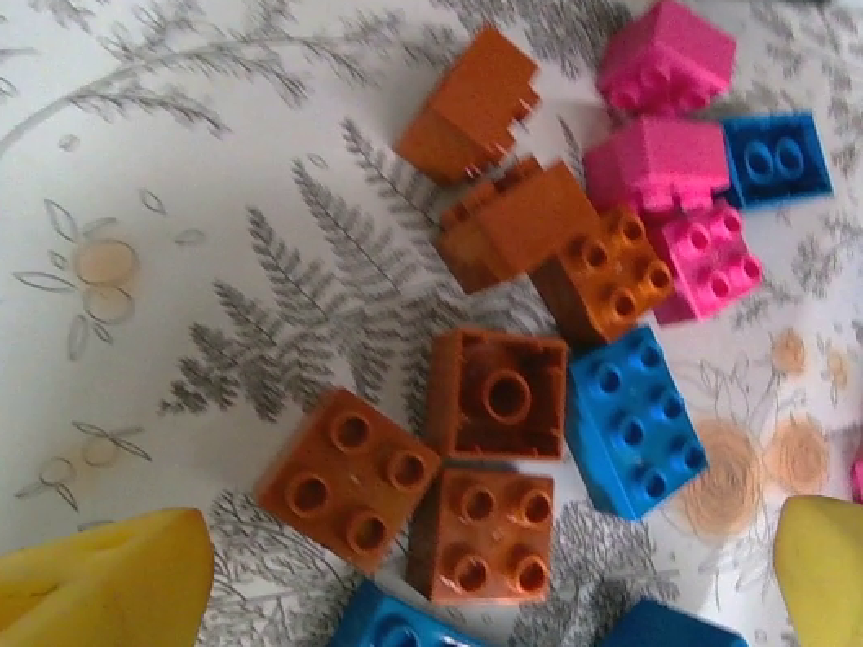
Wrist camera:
After rotating this photo by 180 degrees, is the blue brick at (635, 448) to the left or right of the blocky orange-brown lego at (353, 473)?
left
In the camera image, is it false that the blue brick at (635, 448) isn't on the blocky orange-brown lego at (353, 473)'s right?
yes
